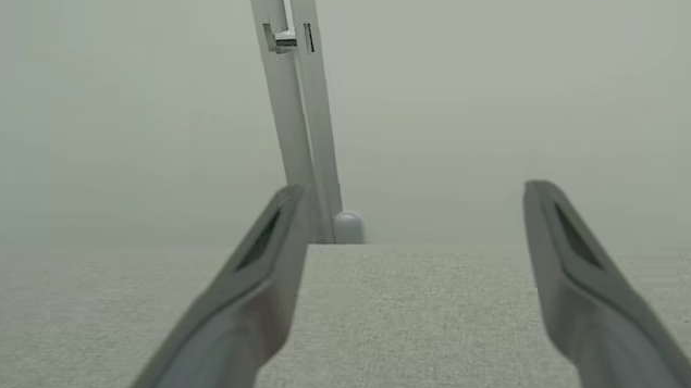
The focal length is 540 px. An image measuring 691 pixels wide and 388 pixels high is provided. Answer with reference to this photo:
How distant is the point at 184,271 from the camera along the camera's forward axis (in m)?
0.449

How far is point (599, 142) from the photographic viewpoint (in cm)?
63.7

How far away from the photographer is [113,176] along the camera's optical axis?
2.660 ft

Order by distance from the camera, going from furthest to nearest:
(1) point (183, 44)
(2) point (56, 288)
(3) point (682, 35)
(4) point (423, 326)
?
(1) point (183, 44)
(3) point (682, 35)
(2) point (56, 288)
(4) point (423, 326)

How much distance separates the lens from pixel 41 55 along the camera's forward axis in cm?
74.1

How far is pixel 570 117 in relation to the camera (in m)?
0.630

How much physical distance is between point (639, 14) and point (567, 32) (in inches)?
3.15

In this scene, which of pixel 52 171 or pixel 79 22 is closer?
pixel 79 22

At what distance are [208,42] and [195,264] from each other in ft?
1.117

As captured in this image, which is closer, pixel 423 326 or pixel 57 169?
pixel 423 326

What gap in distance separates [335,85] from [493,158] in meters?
0.222

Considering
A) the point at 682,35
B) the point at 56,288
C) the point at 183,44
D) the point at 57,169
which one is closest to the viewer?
the point at 56,288

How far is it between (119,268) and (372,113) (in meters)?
0.350

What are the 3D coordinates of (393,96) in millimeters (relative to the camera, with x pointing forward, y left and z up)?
(664, -61, 124)

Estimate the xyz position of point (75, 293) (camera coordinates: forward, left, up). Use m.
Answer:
(0.431, 0.203, -0.075)

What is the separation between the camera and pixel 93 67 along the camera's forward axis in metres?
0.735

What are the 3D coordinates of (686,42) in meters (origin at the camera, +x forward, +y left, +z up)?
(0.563, -0.387, 0.171)

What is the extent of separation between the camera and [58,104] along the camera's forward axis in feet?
2.533

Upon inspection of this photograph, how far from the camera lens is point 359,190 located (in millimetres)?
736

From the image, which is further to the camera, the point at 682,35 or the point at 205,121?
the point at 205,121

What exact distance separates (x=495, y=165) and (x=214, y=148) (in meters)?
0.381

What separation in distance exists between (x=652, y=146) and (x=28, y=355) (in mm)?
655

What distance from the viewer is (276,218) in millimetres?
104
